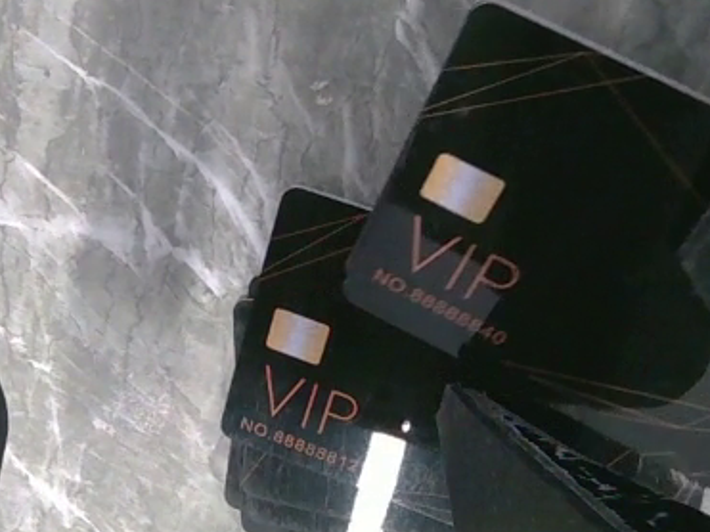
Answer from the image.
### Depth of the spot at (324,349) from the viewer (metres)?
roughly 0.156 metres

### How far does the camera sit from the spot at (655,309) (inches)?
roughly 5.7 inches

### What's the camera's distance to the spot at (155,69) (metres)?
roughly 0.154 metres

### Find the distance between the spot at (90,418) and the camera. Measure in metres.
roughly 0.178 metres

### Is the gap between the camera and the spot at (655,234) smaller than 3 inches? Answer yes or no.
no

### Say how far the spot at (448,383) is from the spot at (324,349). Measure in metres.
roughly 0.024 metres

